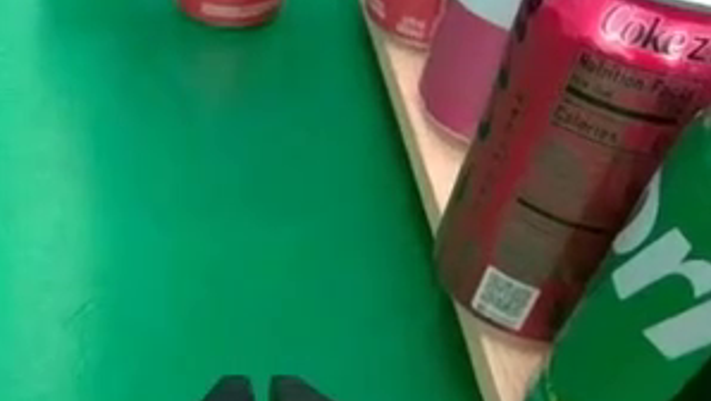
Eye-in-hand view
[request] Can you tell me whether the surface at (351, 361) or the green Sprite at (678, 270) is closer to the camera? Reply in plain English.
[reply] Looking at the surface at (351, 361) and the green Sprite at (678, 270), the camera sits closer to the green Sprite at (678, 270).
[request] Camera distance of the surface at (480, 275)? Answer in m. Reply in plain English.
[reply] From the lens, the surface at (480, 275) is about 0.256 metres away.
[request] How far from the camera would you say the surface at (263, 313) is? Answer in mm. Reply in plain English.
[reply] The distance between the lens and the surface at (263, 313) is 315 millimetres.
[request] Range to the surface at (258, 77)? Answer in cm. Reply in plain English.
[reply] The z-distance from the camera to the surface at (258, 77) is 43.4 centimetres.
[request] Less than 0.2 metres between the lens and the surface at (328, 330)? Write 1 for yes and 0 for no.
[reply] 0
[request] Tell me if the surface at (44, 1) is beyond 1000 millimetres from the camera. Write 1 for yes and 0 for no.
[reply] 0
